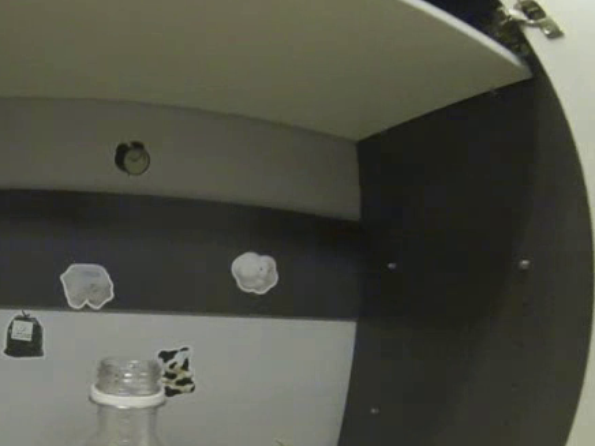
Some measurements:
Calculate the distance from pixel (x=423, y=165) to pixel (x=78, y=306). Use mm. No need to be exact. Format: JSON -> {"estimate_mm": 337}
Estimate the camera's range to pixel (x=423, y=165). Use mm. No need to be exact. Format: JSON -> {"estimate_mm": 396}
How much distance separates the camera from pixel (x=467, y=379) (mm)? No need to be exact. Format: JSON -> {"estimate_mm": 304}
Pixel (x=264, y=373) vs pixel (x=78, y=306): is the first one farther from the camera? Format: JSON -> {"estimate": true}
